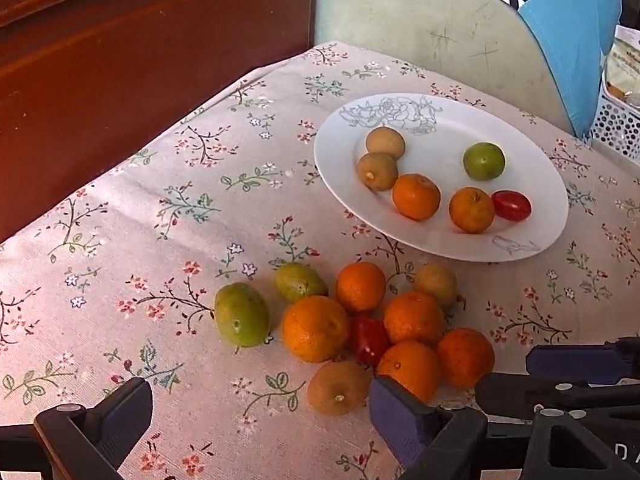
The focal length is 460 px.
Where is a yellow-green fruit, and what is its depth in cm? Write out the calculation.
Location: (297, 281)
Opposite edges: (276, 286), (319, 276)
Span in pixels = √((319 − 276)² + (286 − 276)²) = 44 px
Physical span ≈ 2.4 cm
Distance from the camera = focal length × physical span ÷ span in pixels = 460 × 2.4 ÷ 44 = 25.1 cm
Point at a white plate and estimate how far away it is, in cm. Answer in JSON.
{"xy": [436, 127], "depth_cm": 36.3}
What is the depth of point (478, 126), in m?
0.358
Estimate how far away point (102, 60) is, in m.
0.287
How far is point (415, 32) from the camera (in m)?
0.414
